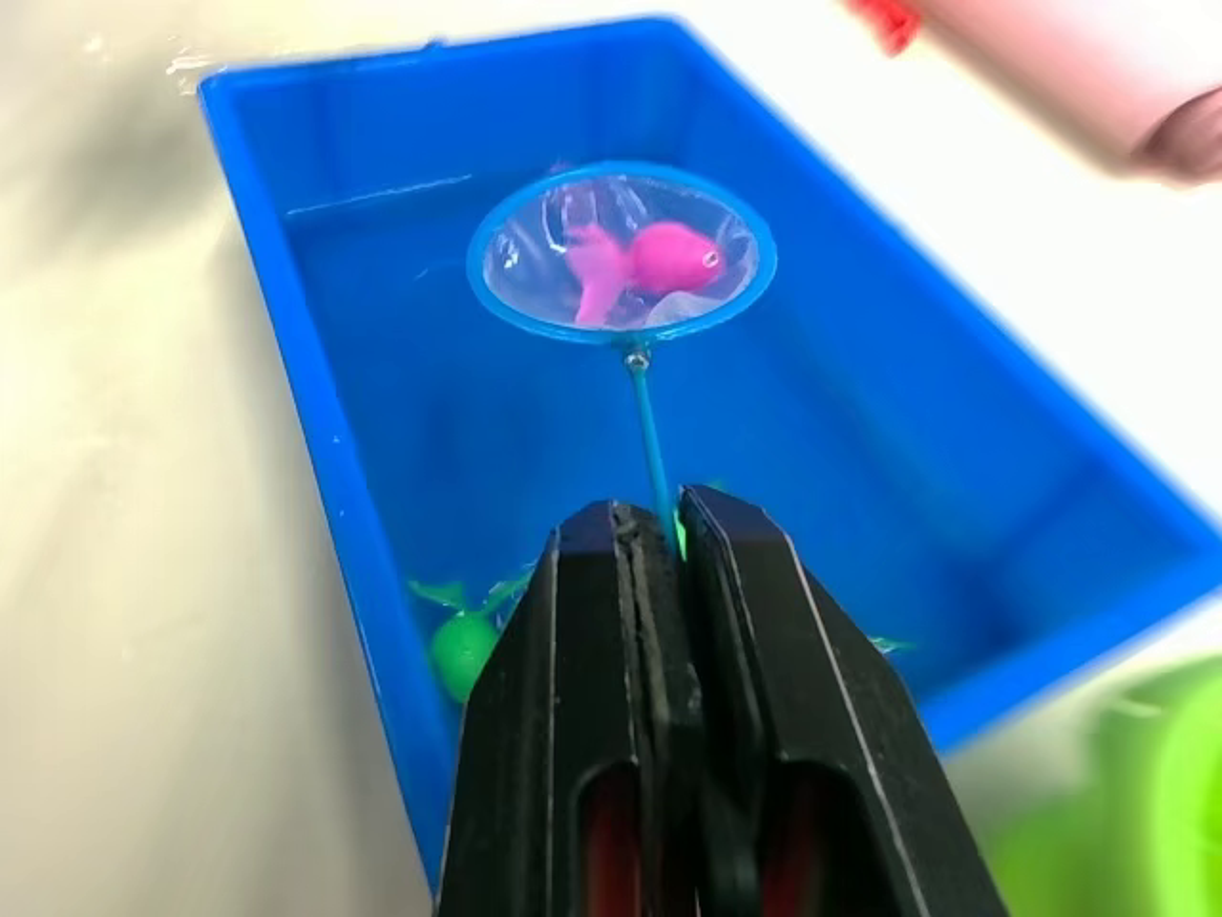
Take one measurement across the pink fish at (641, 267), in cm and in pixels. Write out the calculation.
Real size ≈ 3.7 cm
Opposite edges: (574, 277), (722, 256)
Apparent size = √((722 − 574)² + (277 − 256)²) = 149 px
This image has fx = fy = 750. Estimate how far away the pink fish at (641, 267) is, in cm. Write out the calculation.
Distance = focal length × real size ÷ apparent size = 750 × 3.7 ÷ 149 = 18.6 cm
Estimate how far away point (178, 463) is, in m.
0.25
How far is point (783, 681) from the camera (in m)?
0.06
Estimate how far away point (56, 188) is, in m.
0.33
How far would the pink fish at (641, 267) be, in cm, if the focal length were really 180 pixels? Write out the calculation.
Distance = focal length × real size ÷ apparent size = 180 × 3.7 ÷ 149 = 4.5 cm
